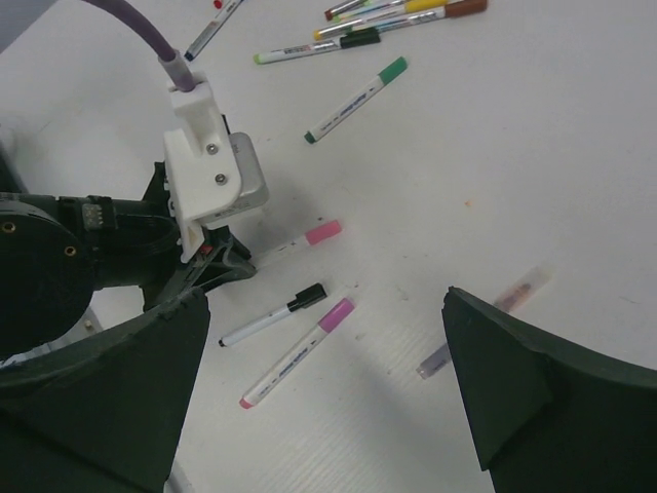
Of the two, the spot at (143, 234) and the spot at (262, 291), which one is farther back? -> The spot at (262, 291).
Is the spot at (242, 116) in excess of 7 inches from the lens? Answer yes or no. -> Yes.
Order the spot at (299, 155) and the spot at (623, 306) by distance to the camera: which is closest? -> The spot at (623, 306).
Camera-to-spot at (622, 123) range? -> ~12 inches.
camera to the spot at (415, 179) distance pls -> ~14 inches.
